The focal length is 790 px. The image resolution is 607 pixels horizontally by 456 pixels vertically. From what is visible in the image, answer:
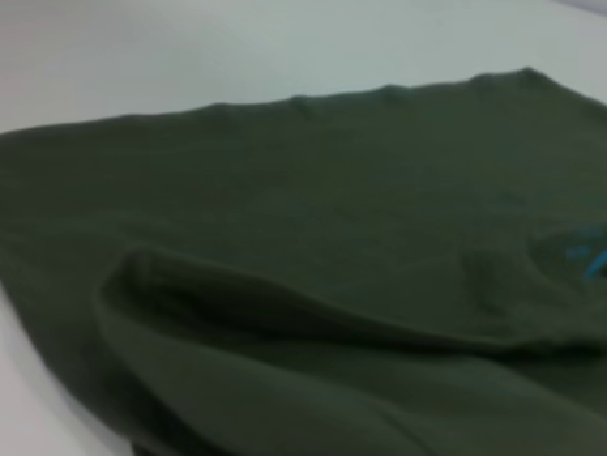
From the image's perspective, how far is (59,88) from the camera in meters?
0.58

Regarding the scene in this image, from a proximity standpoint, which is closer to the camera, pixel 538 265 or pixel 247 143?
pixel 538 265

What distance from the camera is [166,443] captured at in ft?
0.86

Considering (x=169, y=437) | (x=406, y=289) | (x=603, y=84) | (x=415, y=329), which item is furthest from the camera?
(x=603, y=84)

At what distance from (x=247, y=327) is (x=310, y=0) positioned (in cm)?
68.9

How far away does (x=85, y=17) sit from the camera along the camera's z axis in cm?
76.3

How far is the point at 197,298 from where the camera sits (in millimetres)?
311

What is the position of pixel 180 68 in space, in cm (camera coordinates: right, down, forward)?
(-10.1, -13.2, 65.6)

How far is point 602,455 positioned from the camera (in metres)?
0.28

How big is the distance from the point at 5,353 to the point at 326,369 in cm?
12.4

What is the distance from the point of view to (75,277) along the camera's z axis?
35.3cm

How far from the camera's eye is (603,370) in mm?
333

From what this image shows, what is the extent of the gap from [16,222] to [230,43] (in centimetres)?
38.7

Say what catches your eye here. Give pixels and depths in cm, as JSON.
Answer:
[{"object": "shirt", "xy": [324, 197], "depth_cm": 45.8}]

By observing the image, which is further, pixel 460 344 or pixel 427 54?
pixel 427 54

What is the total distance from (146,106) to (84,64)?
10.3cm

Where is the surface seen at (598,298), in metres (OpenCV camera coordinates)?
(0.139, 0.033, 0.384)

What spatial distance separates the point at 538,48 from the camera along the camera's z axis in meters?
0.83
